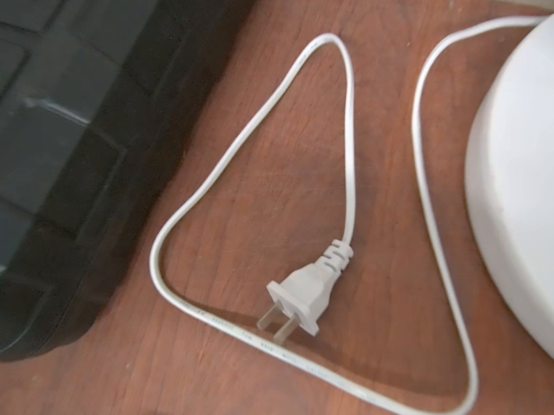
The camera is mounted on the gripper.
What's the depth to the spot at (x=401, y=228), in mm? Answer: 182 mm
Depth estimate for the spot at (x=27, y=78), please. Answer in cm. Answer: 16.0 cm
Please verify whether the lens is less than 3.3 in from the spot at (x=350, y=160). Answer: nope
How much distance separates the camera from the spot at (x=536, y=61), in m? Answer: 0.171 m
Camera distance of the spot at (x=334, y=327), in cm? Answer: 17.1 cm
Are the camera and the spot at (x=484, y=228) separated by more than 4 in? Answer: yep
